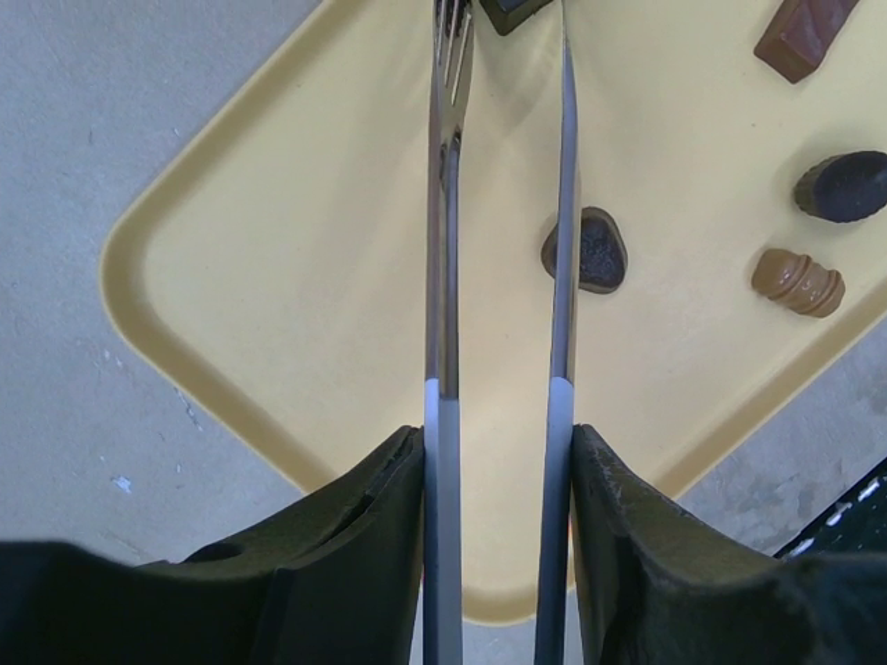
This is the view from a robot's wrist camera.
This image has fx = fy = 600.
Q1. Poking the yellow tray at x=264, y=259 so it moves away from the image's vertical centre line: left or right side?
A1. right

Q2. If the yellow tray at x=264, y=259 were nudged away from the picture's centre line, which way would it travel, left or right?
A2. left

